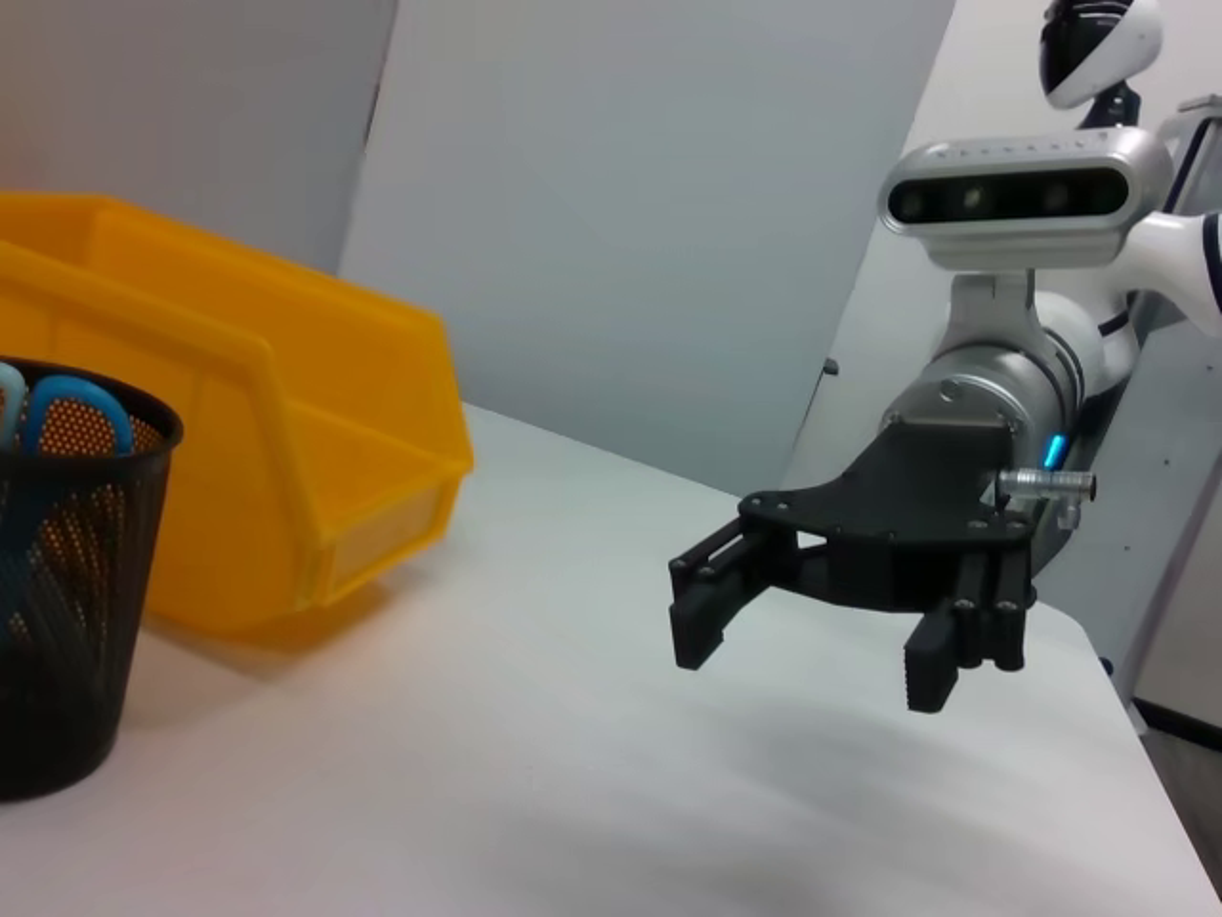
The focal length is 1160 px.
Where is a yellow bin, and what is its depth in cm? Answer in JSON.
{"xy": [289, 461], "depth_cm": 40.3}
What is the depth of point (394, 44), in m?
0.868
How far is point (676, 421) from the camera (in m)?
0.952
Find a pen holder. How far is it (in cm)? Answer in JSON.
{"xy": [77, 575], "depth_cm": 32.1}
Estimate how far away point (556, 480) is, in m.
0.755
